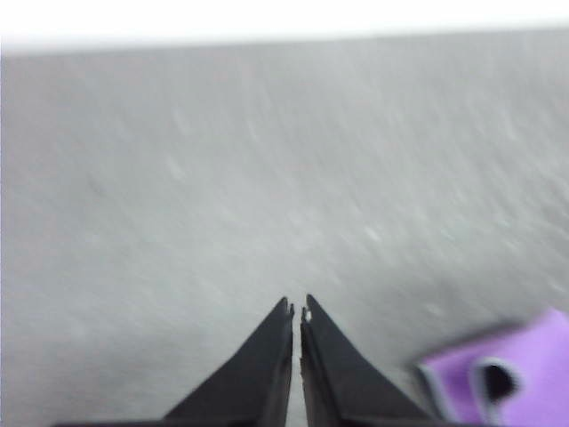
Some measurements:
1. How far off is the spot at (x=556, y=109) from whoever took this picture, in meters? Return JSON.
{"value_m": 0.611}
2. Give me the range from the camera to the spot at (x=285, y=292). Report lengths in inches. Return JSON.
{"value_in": 13.9}
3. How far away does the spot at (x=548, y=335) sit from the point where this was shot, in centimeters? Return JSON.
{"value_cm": 32.6}
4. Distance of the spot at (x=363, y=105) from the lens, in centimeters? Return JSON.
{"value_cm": 57.3}
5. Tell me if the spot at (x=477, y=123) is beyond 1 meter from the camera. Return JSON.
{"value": false}
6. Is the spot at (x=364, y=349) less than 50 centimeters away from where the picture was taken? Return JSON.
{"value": true}
